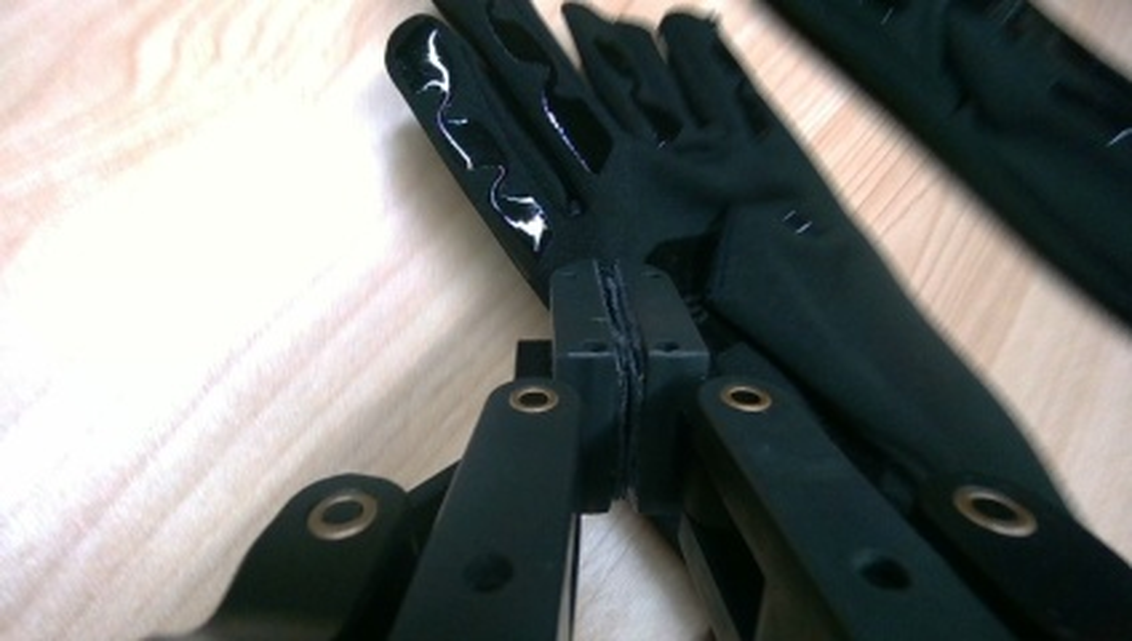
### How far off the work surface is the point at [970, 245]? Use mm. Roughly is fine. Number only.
0

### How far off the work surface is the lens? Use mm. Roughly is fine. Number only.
116

